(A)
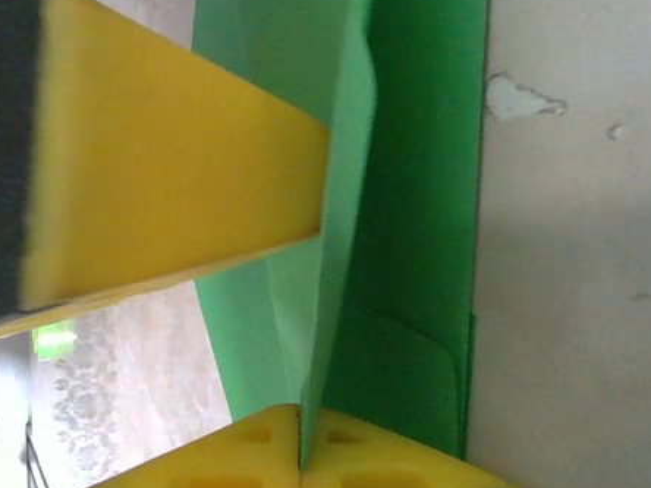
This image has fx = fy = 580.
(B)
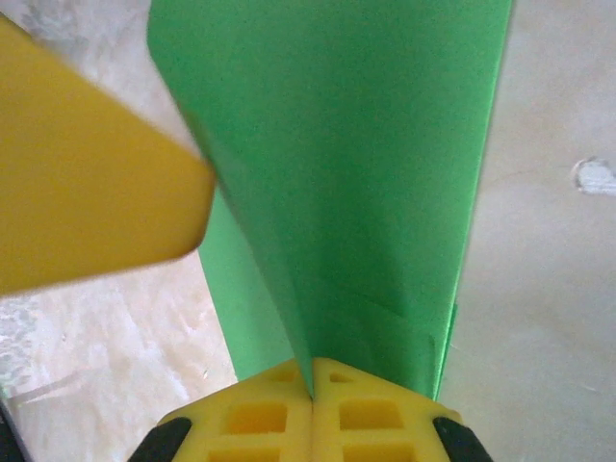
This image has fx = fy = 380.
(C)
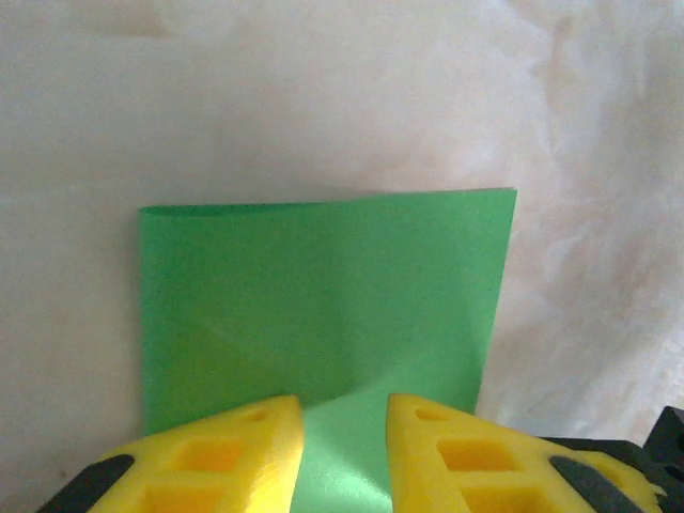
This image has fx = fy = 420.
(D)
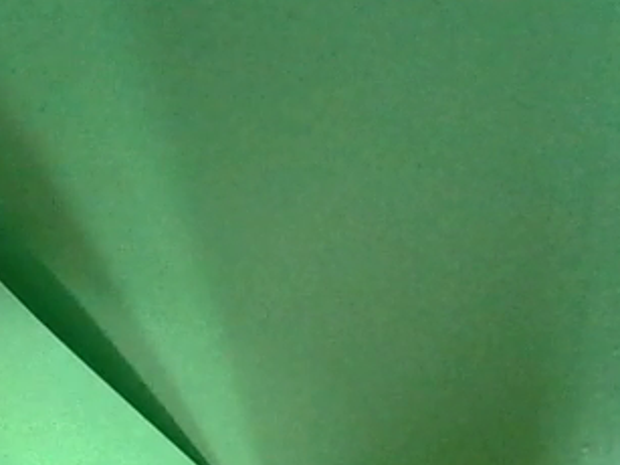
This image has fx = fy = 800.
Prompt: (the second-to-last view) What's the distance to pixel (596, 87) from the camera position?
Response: about 4.8 in

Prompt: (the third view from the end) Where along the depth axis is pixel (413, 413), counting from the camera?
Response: about 2.5 in

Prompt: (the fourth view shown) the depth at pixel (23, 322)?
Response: about 4.3 in

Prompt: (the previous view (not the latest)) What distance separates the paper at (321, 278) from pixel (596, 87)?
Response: about 4.1 in

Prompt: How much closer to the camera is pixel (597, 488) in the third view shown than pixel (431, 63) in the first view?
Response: 1.0 in

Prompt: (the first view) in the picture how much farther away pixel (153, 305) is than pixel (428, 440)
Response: about 4.7 in

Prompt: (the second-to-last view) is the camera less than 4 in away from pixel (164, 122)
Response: yep

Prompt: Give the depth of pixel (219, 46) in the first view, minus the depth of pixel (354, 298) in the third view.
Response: 1.7 in

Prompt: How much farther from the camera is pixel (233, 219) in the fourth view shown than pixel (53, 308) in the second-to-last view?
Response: 1.1 in

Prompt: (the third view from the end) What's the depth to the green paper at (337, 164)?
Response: about 3.9 in

